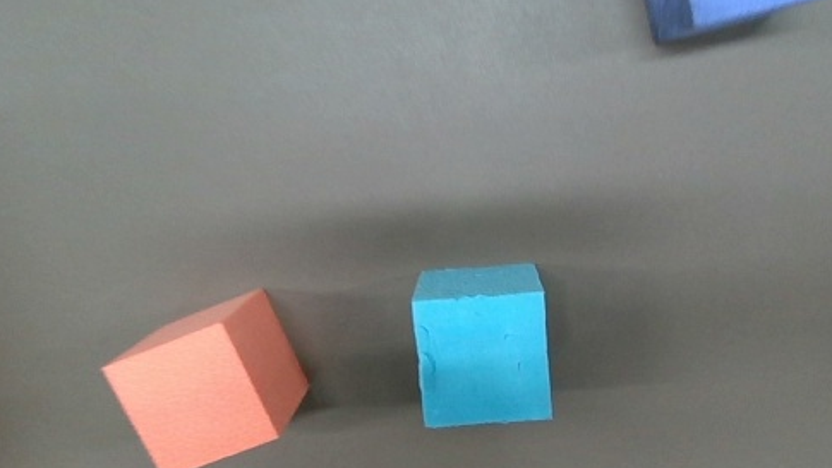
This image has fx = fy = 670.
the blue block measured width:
5.8 cm.
